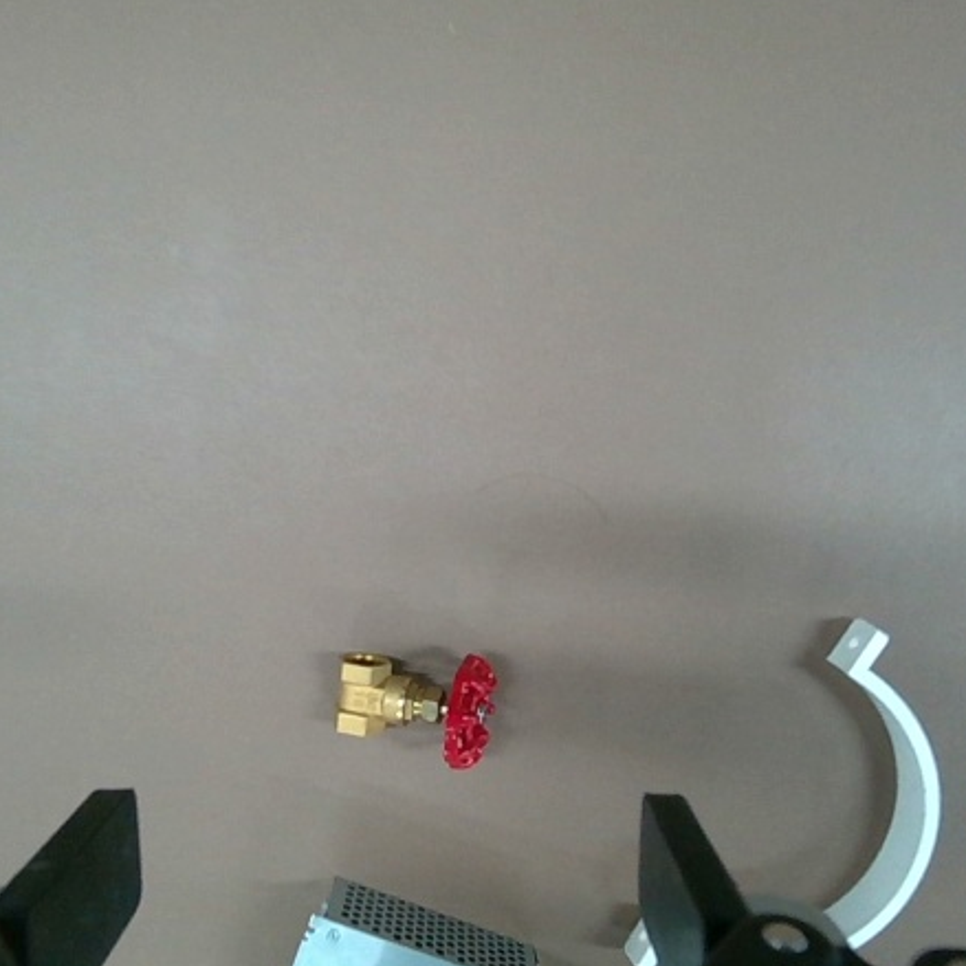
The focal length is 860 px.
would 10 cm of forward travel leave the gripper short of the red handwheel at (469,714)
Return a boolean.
True

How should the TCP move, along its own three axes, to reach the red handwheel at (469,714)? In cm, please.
2.2 cm right, then 4.2 cm down, then 20.7 cm forward.

